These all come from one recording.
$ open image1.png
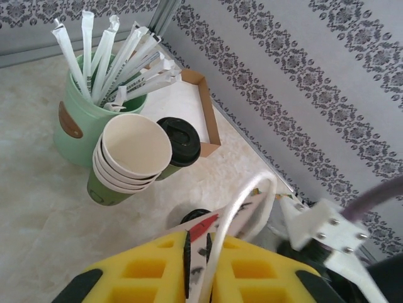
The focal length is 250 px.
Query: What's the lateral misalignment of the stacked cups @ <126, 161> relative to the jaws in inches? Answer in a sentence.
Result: Taken left-right from the claw, the stacked cups @ <126, 161> is located 3.9 inches to the left.
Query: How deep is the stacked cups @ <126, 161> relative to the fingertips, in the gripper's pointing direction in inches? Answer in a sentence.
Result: The approach-axis offset between the TCP and the stacked cups @ <126, 161> is 9.1 inches.
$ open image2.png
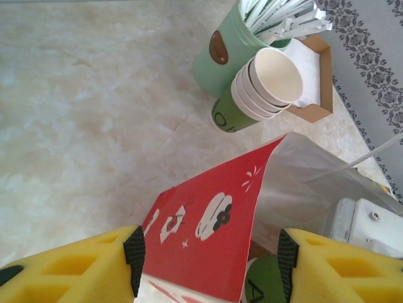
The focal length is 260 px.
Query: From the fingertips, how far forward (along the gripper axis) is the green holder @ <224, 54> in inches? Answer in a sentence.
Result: The approach depth from the fingertips to the green holder @ <224, 54> is about 14.6 inches.
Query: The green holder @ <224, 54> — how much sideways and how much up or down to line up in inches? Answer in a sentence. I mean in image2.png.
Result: The end effector points straight at the green holder @ <224, 54> after shifting 0.8 inches to the right and 0.6 inches up.
